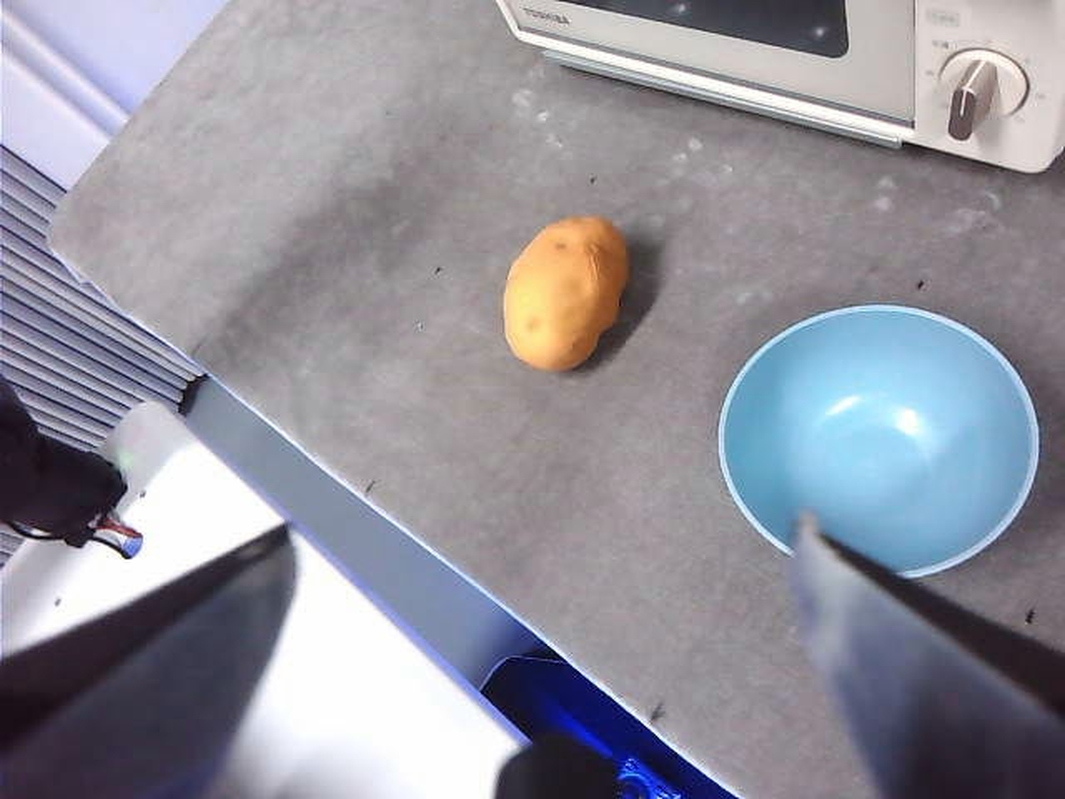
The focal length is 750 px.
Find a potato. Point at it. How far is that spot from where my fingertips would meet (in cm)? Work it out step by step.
Where the fingertips would meet: at (545, 541), depth ≈ 13.4 cm
Potato: at (568, 282), depth ≈ 40.8 cm
Forward = object depth − fingertip depth = 40.8 − 13.4 = 27.4 cm
Right of the fingertips ≈ 1.2 cm
Down from the fingertips ≈ -8.9 cm
Straight-line distance = √(forward² + right² + down²) = √(27.4² + 1.2² + (-8.9)²) = 28.8 cm
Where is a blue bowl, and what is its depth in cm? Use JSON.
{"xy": [882, 420], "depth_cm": 36.4}
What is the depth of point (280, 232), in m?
0.611
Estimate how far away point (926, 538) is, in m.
0.324
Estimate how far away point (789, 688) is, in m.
0.333
